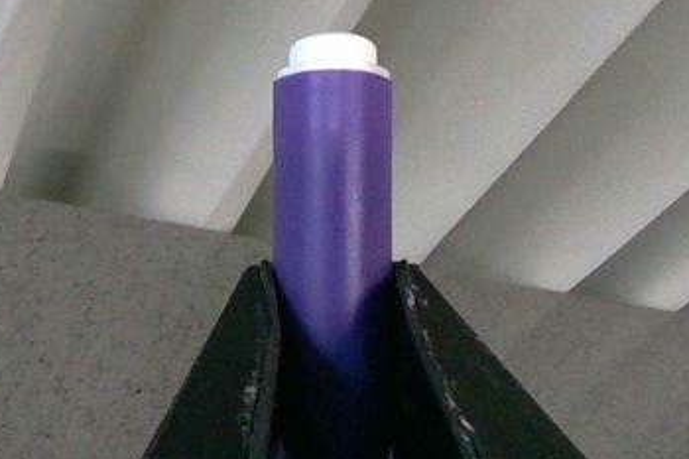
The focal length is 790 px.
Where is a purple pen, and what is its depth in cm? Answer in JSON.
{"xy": [335, 95], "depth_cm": 9.5}
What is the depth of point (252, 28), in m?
0.366
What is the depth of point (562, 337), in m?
0.517
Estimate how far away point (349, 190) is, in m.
0.092
